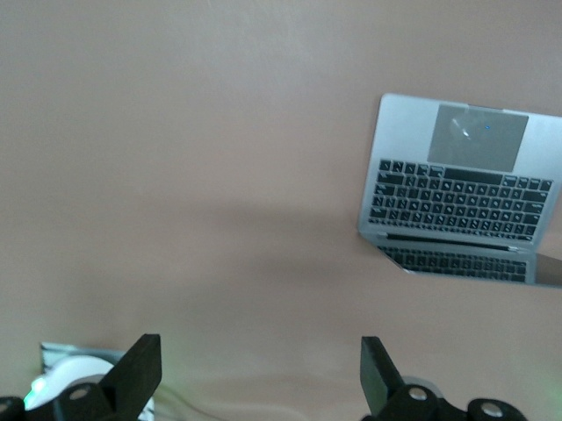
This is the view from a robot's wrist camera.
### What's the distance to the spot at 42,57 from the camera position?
The spot at 42,57 lies at roughly 460 mm from the camera.

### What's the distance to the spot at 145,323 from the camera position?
The spot at 145,323 lies at roughly 579 mm from the camera.

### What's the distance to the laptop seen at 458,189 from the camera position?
The laptop seen at 458,189 lies at roughly 519 mm from the camera.

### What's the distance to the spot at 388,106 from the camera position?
The spot at 388,106 lies at roughly 483 mm from the camera.

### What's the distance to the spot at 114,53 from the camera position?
The spot at 114,53 lies at roughly 460 mm from the camera.

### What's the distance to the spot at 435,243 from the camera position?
The spot at 435,243 lies at roughly 543 mm from the camera.

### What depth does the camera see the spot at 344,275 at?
Judging by eye, the spot at 344,275 is 560 mm from the camera.

